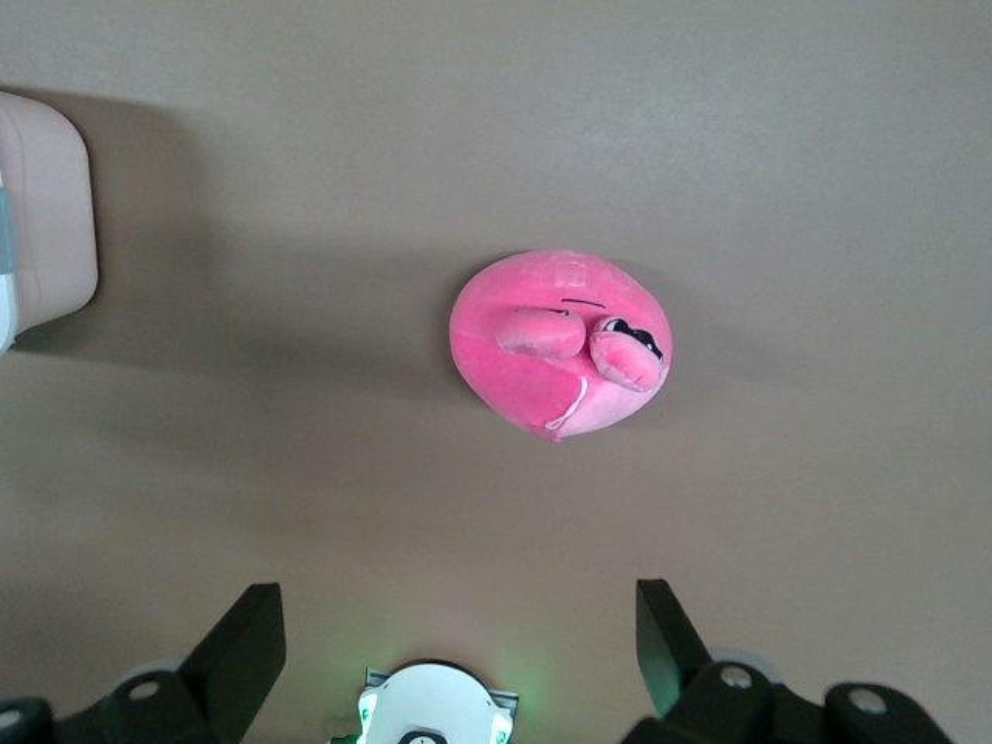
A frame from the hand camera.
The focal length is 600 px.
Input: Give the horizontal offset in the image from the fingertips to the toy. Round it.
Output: In the left-right direction, the toy is displaced from the claw by 2in right.
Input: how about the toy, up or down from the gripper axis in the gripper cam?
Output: For the jaws to point directly at the toy, the camera frame direction is up.
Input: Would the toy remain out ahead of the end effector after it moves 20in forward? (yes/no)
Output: No.
